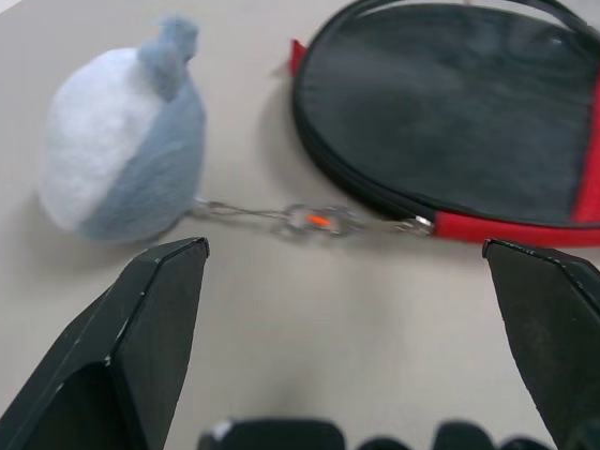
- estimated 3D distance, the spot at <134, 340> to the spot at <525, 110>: 22 cm
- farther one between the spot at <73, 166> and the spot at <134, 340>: the spot at <73, 166>
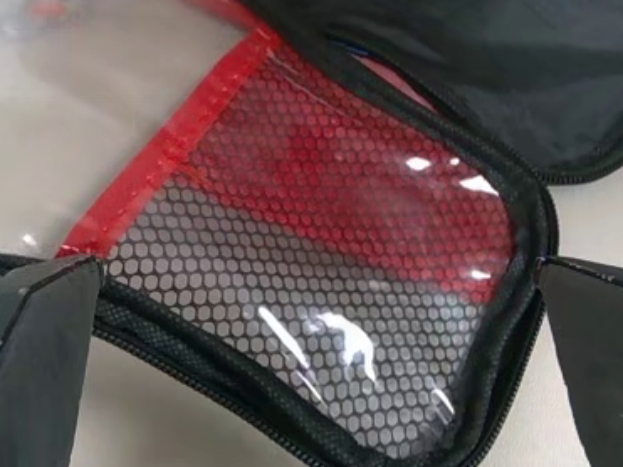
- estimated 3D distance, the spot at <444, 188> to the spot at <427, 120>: 2 cm
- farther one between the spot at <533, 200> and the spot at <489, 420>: the spot at <533, 200>
